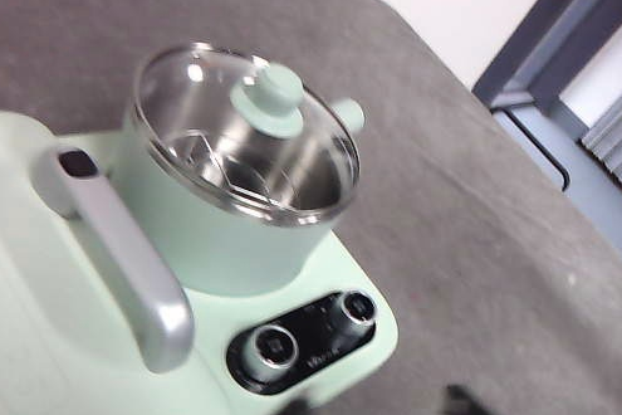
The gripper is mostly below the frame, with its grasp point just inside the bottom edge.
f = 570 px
**Question:** how far from the lid are the gripper tips right now
Answer in a sentence.
**Answer:** That's about 302 millimetres.

